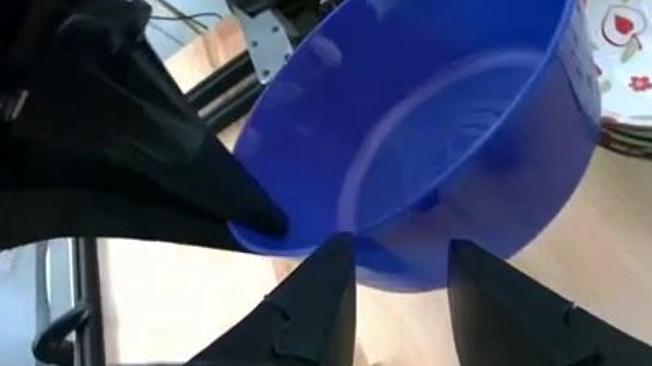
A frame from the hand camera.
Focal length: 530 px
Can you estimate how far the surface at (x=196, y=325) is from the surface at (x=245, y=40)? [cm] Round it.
33
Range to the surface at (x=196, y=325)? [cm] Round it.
53
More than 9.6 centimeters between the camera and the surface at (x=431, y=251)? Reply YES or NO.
YES
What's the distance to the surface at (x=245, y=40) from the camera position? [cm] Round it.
64
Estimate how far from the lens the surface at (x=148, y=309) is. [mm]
574
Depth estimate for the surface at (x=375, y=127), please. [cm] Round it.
20
